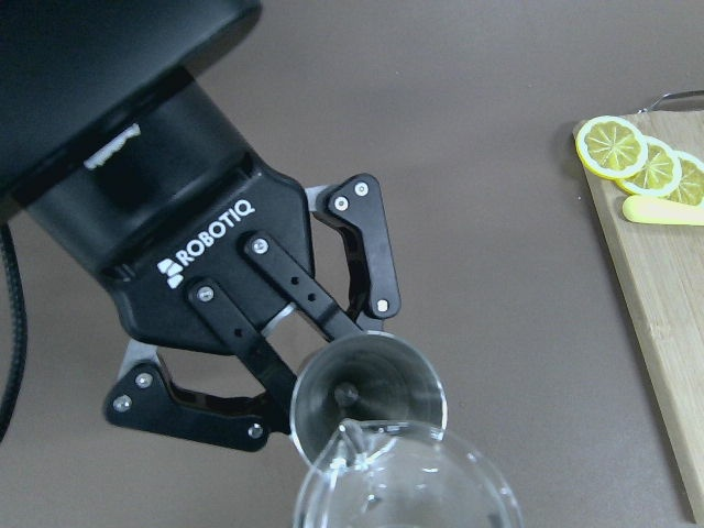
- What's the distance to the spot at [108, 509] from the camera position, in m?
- Roughly 0.342 m
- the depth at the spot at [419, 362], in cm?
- Roughly 15.8 cm
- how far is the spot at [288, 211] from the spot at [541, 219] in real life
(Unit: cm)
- Roughly 31.2 cm
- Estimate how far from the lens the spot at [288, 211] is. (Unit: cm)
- Roughly 17.4 cm
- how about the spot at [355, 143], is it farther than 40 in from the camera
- No
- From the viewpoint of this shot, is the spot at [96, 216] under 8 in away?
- Yes
